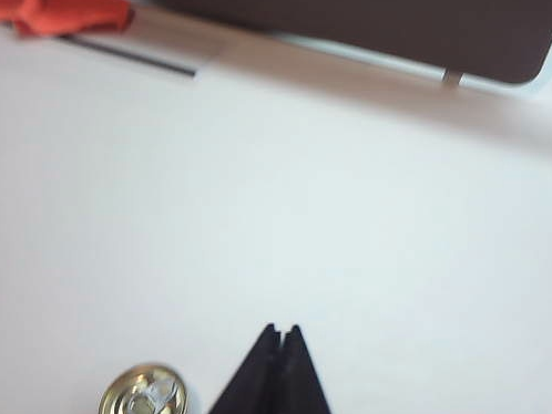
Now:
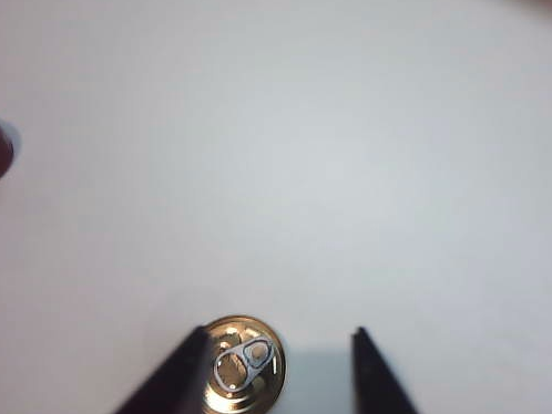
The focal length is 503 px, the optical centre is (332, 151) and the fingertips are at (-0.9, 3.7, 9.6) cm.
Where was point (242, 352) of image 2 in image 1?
[150, 392]
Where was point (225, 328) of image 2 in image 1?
[136, 376]
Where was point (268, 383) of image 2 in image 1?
[173, 413]
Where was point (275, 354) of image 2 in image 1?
[178, 390]
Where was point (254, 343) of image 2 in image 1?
[160, 383]
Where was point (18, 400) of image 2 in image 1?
out of view
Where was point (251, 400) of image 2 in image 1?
out of view
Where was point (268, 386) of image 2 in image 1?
out of view
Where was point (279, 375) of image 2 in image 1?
[181, 406]
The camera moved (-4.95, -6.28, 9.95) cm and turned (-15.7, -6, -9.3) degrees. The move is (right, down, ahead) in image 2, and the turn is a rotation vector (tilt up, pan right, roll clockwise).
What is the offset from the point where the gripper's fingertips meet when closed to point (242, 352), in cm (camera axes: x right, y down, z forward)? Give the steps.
In image 1: (150, 392)
Lens distortion: small
Corrected for the turn = (150, 392) rotated by (15.7, 6, 9.3) degrees = (197, 210)
Parallax in y = 210 - 352 = -142 px
Pixels from centre = 210 - 151 = 59 px
Depth = (focal length * move down - pixels from centre * move ahead) / parallax = (503 * (-6.28) - 59 * 9.95) / (-142) = (-3158.84 - 587.05) / (-142) = -3745.89 / (-142) = 26.4 cm
Right of the camera = (x - centre x) * depth / focal length = (242 - 332) * 26.4 / 503 = -4.7 cm
Down from the camera = (y - centre y) * depth / focal length = (352 - 151) * 26.4 / 503 = 10.5 cm
From the fingertips = (right, down, depth) - fingertips = (-4.7, 10.5, 26.4) - (-0.9, 3.7, 9.6) = (-3.8, 6.8, 16.8) cm
Is that point where the fingertips would close? no
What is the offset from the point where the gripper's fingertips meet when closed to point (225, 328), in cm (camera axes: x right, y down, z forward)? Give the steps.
In image 1: (136, 376)
Lens distortion: small
Corrected for the turn = (136, 376) rotated by (15.7, 6, 9.3) degrees = (186, 195)
Parallax in y = 195 - 328 = -133 px
Pixels from centre = 195 - 151 = 44 px
Depth = (focal length * move down - pixels from centre * move ahead) / parallax = (503 * (-6.28) - 44 * 9.95) / (-133) = (-3158.84 - 437.8) / (-133) = -3596.64 / (-133) = 27.0 cm
Right of the camera = (x - centre x) * depth / focal length = (225 - 332) * 27.0 / 503 = -5.7 cm
Down from the camera = (y - centre y) * depth / focal length = (328 - 151) * 27.0 / 503 = 9.5 cm
From the fingertips = (right, down, depth) - fingertips = (-5.7, 9.5, 27.0) - (-0.9, 3.7, 9.6) = (-4.8, 5.8, 17.4) cm
Is that point where the fingertips would close? no
